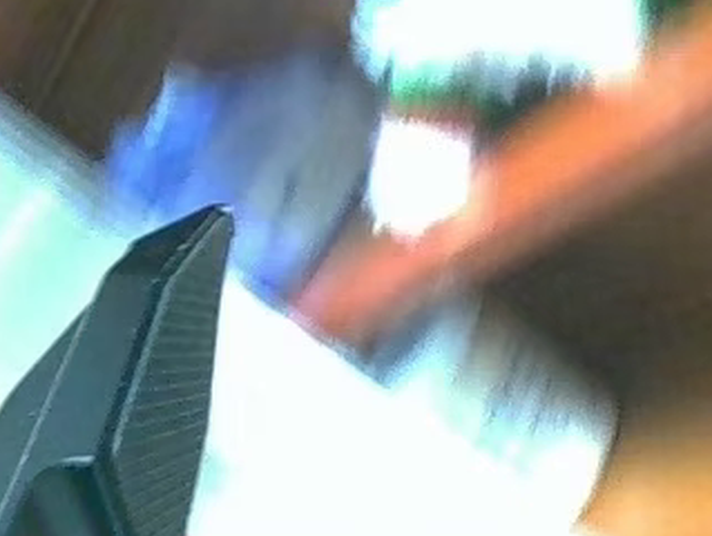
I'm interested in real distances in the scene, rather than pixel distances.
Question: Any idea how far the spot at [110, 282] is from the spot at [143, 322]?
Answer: 0.9 cm.

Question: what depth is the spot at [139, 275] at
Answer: 9.2 cm.

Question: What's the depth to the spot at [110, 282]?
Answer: 9.1 cm.

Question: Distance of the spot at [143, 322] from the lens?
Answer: 8.5 cm.

